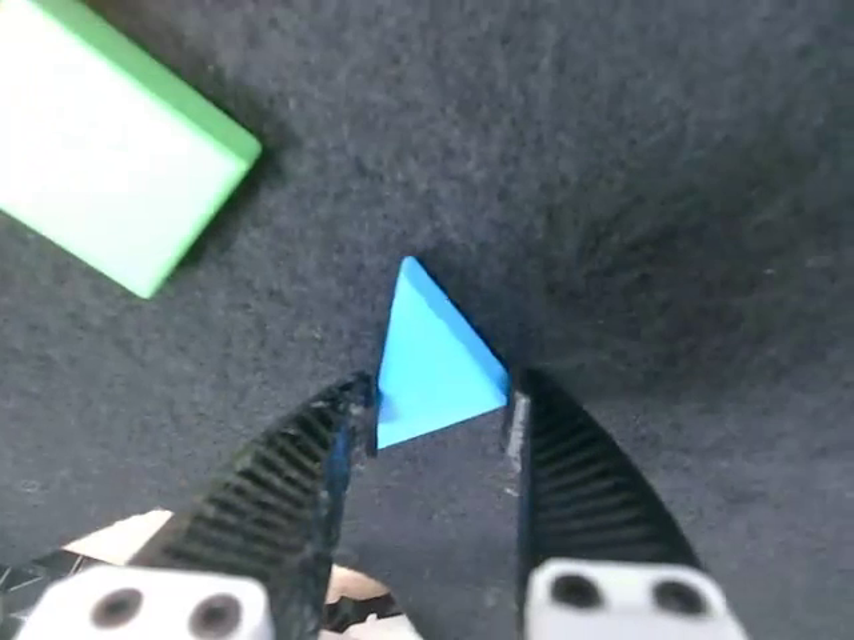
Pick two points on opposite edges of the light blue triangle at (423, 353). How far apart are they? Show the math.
Physical size ~ 2.3 cm
Endpoints: (384, 352), (494, 355)
Size in pixels = sqrt((494 - 384)**2 + (355 - 352)**2) = 110 px
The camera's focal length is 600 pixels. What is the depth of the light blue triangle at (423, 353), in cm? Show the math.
Distance = focal length * physical size / size in pixels = 600 * 2.3 / 110 = 12.5 cm
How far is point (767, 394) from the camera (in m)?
0.132
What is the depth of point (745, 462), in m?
0.146
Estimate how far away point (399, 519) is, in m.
0.173
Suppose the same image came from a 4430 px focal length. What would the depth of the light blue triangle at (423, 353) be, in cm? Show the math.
Distance = focal length * physical size / size in pixels = 4430 * 2.3 / 110 = 92.6 cm
